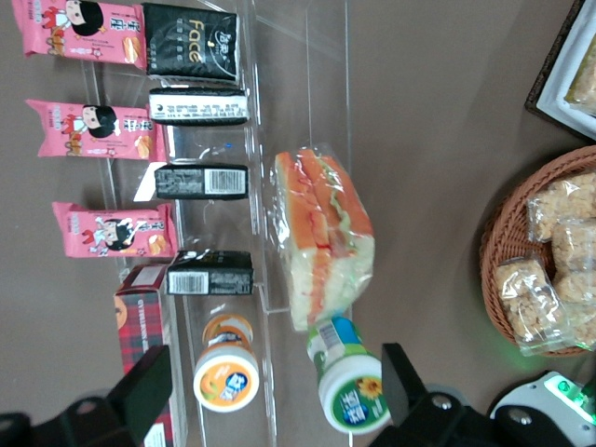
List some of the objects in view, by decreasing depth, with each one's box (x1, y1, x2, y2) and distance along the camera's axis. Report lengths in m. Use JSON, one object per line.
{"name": "packaged sandwich", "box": [527, 171, 596, 242], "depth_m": 0.456}
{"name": "packaged sandwich", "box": [495, 258, 574, 356], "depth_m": 0.455}
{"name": "packaged rice snack", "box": [553, 270, 596, 305], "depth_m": 0.448}
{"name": "packaged sandwich", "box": [552, 219, 596, 274], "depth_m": 0.440}
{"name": "brown wicker basket", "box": [481, 145, 596, 357], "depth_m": 0.439}
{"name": "clear plastic organizer", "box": [83, 0, 353, 447], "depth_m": 0.410}
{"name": "pink snack package", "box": [52, 202, 178, 258], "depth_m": 0.362}
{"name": "red plaid box", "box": [115, 264, 174, 447], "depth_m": 0.332}
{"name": "pink snack package", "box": [26, 100, 167, 162], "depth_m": 0.331}
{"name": "pink snack package", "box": [12, 0, 146, 69], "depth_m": 0.314}
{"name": "black snack package", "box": [166, 251, 253, 295], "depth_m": 0.306}
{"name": "orange labeled jar", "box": [194, 314, 260, 413], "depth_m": 0.298}
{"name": "black snack package", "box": [155, 164, 249, 200], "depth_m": 0.290}
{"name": "black snack package", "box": [142, 3, 239, 84], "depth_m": 0.282}
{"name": "black snack package", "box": [149, 87, 249, 126], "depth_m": 0.273}
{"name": "green labeled jar", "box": [307, 318, 390, 435], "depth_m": 0.248}
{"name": "packaged sandwich", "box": [274, 149, 374, 331], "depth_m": 0.203}

